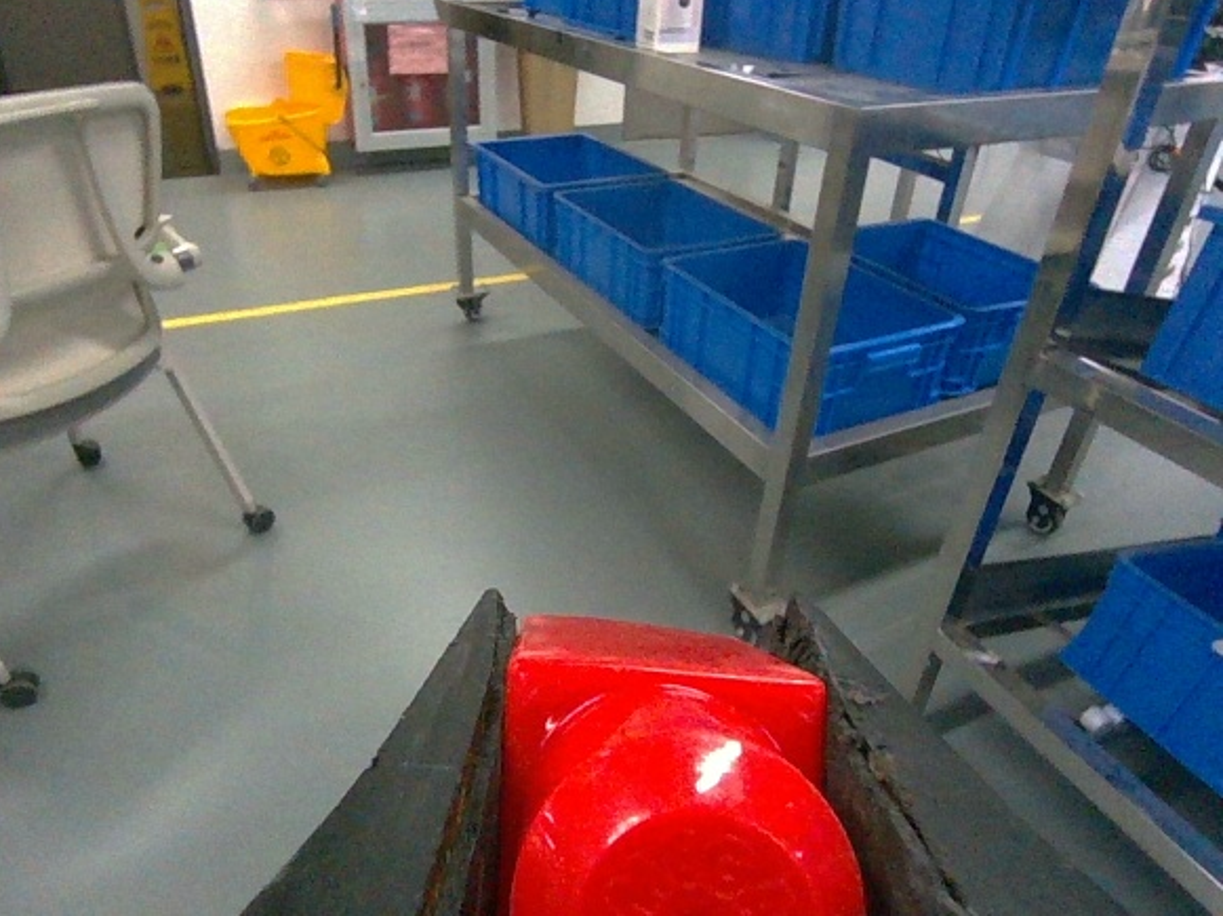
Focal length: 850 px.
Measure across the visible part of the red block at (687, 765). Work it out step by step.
Physical size ≈ 3.1 cm
Endpoints: (504, 765), (824, 765)
Apparent size = 824 - 504 = 320 px
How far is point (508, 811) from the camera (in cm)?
8.1
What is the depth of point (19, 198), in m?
1.103
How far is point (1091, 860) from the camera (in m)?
1.158
